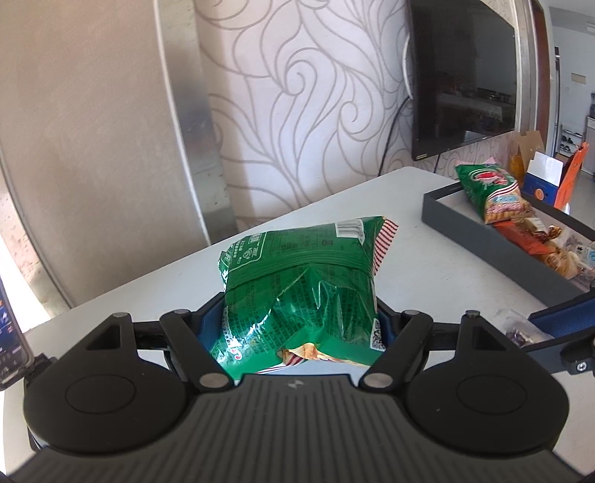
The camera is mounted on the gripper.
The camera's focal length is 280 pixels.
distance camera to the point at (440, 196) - 0.364m.
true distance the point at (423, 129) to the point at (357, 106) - 0.176m.
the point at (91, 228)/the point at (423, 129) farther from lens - The point at (423, 129).
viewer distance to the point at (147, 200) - 0.375m.
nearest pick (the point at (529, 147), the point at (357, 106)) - The point at (357, 106).
